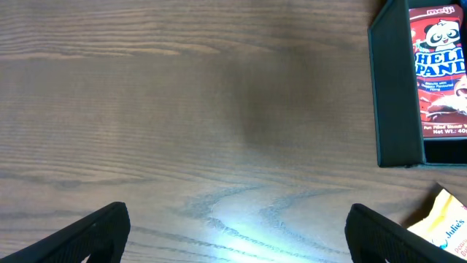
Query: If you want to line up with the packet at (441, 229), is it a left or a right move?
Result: right
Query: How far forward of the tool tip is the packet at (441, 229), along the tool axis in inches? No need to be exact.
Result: approx. 4 in
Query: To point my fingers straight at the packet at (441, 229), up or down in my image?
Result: down
